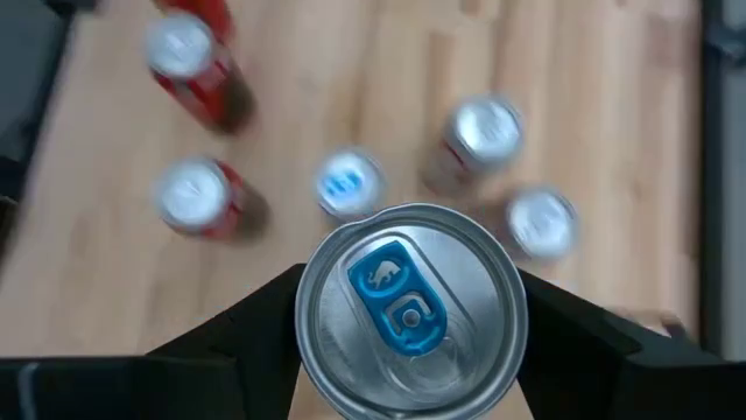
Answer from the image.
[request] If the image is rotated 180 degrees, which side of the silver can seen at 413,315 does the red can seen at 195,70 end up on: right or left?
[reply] right
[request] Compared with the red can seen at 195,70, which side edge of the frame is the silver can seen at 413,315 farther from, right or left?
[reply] left
